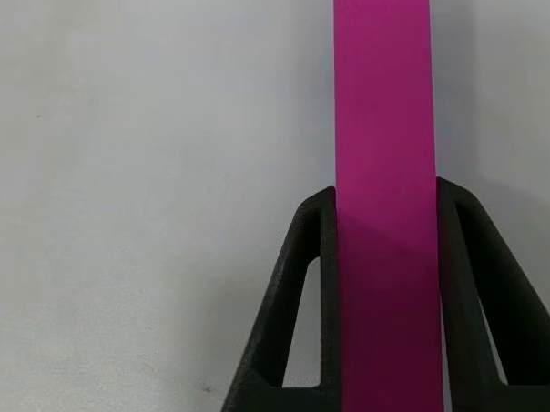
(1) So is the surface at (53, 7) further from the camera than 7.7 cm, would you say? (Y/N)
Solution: Y
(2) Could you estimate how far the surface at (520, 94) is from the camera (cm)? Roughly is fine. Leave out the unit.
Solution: 13
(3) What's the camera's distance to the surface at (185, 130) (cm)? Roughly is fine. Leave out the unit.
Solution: 14
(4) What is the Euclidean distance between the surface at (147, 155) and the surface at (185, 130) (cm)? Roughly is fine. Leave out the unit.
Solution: 1
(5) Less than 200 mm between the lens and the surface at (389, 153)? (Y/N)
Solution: Y
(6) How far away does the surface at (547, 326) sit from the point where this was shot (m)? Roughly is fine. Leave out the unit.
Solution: 0.09
